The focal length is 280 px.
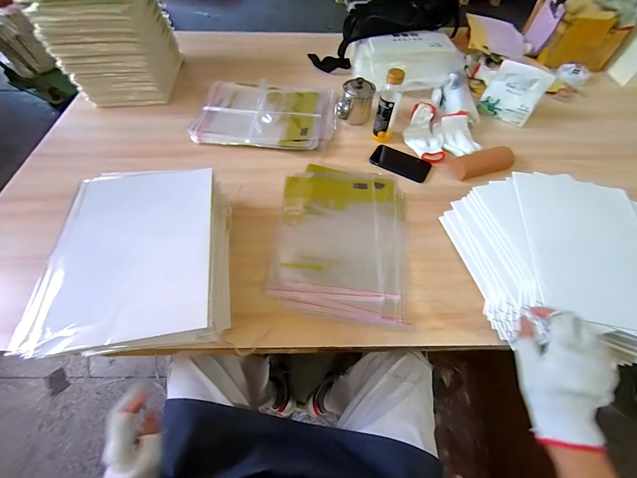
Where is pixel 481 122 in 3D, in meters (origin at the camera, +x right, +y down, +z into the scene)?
(0.476, -0.340, 0.805)

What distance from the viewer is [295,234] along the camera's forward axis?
595 millimetres

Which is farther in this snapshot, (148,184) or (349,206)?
(349,206)

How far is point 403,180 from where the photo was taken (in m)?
0.693

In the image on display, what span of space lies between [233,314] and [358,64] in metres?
0.822

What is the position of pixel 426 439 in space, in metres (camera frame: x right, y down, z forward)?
(0.197, 0.364, 0.503)

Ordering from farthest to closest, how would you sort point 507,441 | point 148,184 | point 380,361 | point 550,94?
point 507,441, point 550,94, point 380,361, point 148,184

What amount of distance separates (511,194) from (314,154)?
44.3 cm

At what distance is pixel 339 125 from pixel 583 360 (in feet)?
2.322

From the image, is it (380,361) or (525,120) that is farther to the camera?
(525,120)

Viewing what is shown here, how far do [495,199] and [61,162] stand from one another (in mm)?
978

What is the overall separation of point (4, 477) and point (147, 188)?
1.310 meters

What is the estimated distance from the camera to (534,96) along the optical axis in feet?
2.439

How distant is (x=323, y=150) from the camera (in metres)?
0.727

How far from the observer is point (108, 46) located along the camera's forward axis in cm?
66.7

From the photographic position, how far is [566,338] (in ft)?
1.048

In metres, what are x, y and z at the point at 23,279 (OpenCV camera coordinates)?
(-0.572, 0.079, 0.537)

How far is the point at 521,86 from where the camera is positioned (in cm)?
75.2

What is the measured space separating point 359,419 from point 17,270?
28.69 inches

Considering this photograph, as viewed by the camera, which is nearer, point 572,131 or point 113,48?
point 113,48

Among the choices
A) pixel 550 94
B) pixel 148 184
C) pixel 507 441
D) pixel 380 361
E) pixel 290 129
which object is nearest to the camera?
pixel 148 184

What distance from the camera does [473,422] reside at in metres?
1.063

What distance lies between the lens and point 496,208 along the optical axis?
52.2 centimetres
